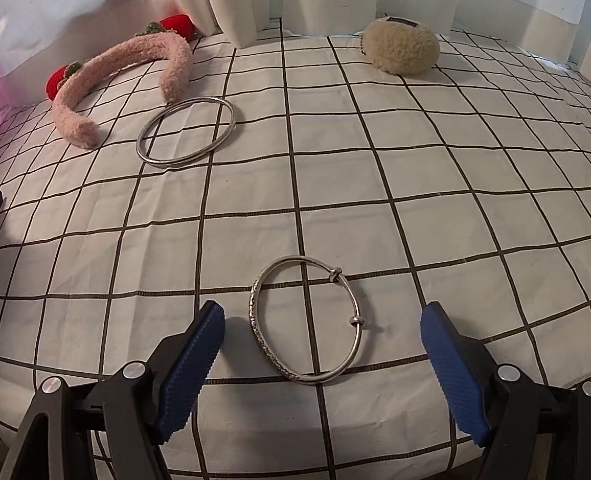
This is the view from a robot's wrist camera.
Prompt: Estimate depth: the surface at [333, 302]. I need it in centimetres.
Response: 12.5 cm.

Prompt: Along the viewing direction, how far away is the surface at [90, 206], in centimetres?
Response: 16.4 cm.

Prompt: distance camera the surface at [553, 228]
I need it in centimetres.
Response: 13.6 cm.

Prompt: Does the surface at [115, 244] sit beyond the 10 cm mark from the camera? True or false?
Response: True.

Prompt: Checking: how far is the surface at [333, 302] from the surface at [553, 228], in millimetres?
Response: 136 mm.

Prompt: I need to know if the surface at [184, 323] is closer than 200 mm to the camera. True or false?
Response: True.

